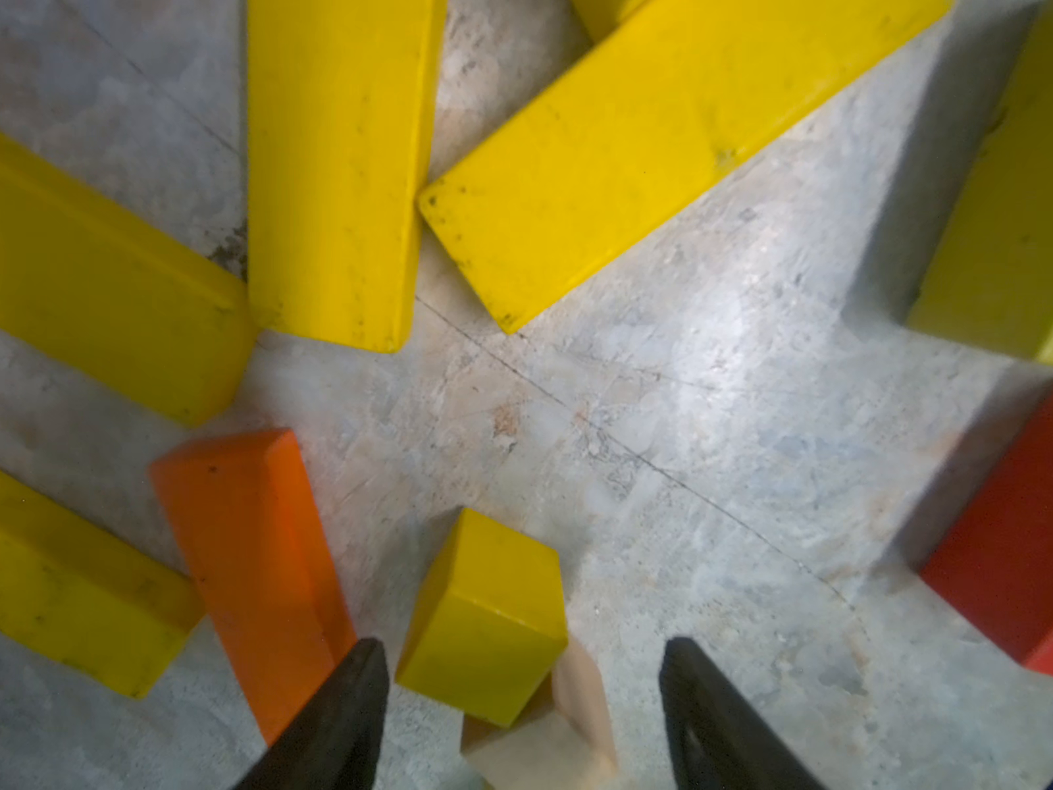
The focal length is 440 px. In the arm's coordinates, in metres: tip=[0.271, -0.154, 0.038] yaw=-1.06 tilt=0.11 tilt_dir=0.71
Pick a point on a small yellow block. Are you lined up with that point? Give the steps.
Small yellow block: pixel (487, 615)
Spot straight below the gripper: (524, 648)
Offset right in the image: about -0.008 m
Offset up in the image: about 0.009 m
Image right, in the arm's axes = (cos(yaw), sin(yaw)) = (cos(-1.06), sin(-1.06)) = (0.489, -0.872)
Image up, in the arm's axes = (-sin(yaw), cos(yaw)) = (0.872, 0.489)
Move = offset right * image right + offset up * image up = -0.008 * (0.489, -0.872) + 0.009 * (0.872, 0.489) = (0.004, 0.011) m
Target = tip + move = (0.271, -0.154) + (0.004, 0.011) = (0.275, -0.143) m
Length of the move = sqrt(0.004^2 + 0.011^2) = 0.012 m
Lined up (within 0.02 m)? 0.012 < 0.02, so yes
